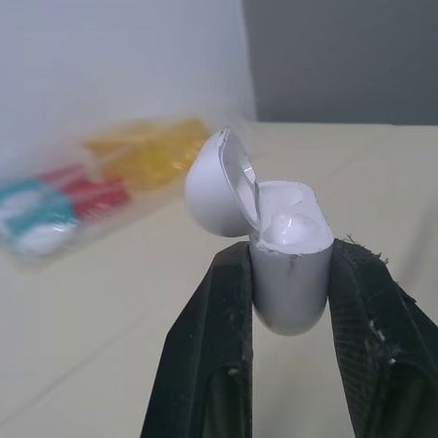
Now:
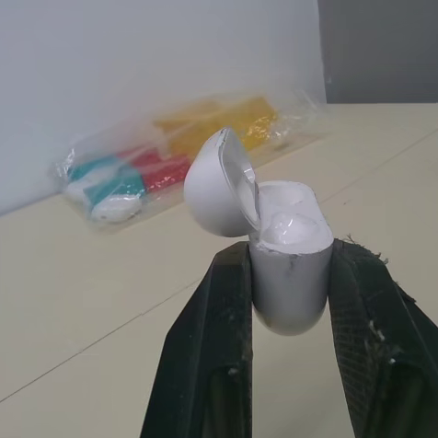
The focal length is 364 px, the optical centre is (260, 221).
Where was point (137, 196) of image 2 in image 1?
[68, 226]
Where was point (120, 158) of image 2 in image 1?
[45, 183]
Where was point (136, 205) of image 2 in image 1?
[68, 236]
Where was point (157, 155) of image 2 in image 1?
[90, 180]
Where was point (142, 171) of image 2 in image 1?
[72, 198]
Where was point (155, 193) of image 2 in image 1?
[89, 222]
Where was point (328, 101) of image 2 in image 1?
[259, 120]
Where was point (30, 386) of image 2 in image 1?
out of view
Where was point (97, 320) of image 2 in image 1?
[32, 372]
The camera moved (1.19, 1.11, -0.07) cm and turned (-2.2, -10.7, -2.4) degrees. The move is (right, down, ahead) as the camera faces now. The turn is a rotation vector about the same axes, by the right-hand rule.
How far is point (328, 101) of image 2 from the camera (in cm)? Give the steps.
In image 1: (259, 120)
Lens distortion: small
With the camera's turn undone = (259, 120) rotated by (2.2, 10.7, 2.4) degrees = (333, 104)
Shift in x = 333 - 328 = 5 px, too small to triangulate
Estimated depth ≈ 88.3 cm
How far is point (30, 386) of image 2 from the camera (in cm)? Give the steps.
In image 1: out of view, so can't triangulate
Estimated depth ≈ 21.1 cm
